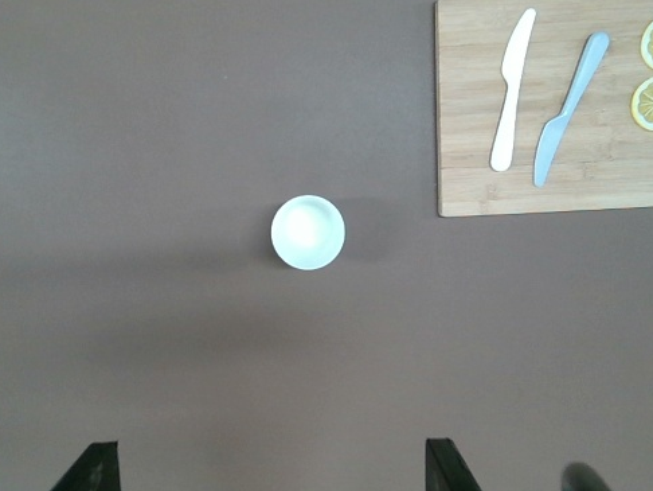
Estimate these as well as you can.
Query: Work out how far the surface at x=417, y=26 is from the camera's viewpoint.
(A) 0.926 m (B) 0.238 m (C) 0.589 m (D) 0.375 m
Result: (C) 0.589 m
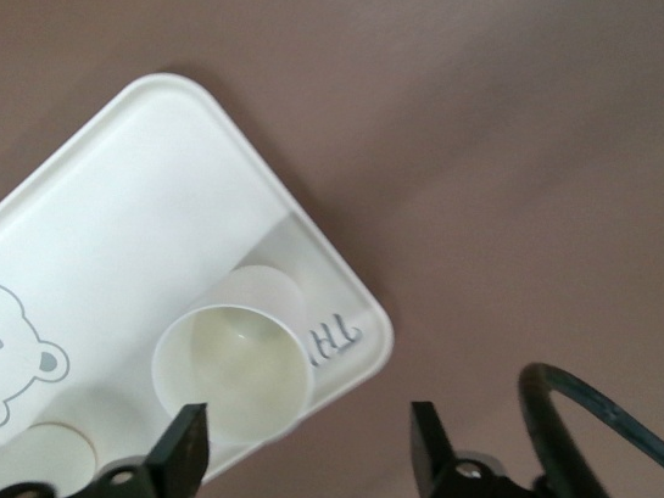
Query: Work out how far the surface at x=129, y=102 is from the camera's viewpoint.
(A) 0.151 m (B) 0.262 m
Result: (B) 0.262 m
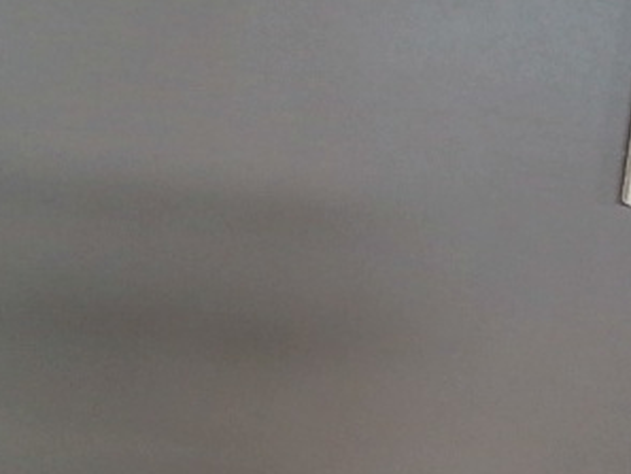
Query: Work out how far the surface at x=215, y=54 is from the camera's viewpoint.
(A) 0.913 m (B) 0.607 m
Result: (B) 0.607 m
